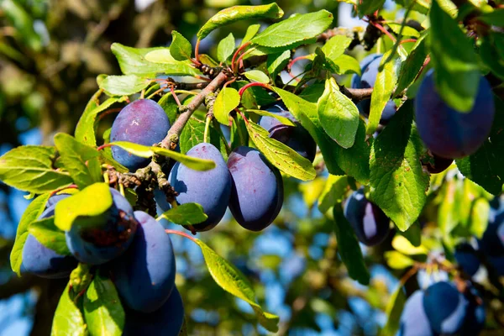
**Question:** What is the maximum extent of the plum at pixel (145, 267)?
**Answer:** 39 millimetres

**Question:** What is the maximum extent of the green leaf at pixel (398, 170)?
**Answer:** 60 millimetres

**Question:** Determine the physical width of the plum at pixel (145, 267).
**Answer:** 27 millimetres

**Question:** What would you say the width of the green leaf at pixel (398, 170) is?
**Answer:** 27 millimetres

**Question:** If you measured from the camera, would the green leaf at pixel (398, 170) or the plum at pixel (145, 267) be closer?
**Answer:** The plum

